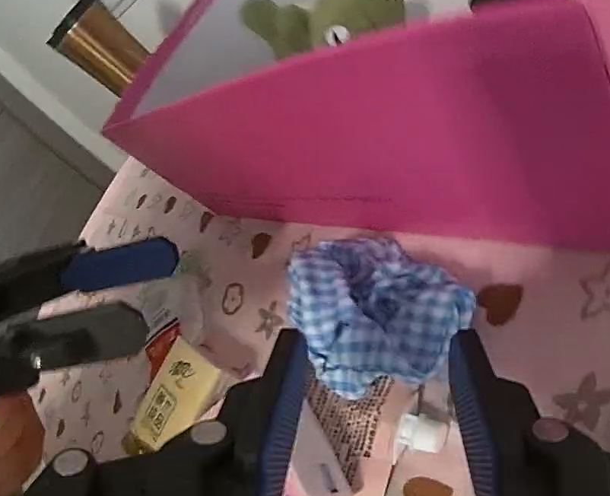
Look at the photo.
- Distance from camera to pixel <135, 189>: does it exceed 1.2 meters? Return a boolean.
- false
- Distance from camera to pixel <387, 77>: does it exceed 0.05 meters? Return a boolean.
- true
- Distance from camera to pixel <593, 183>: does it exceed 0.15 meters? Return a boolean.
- false
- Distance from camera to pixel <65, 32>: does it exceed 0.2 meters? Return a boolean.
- true
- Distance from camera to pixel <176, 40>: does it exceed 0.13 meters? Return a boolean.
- true
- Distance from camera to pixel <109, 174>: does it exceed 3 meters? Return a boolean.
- false
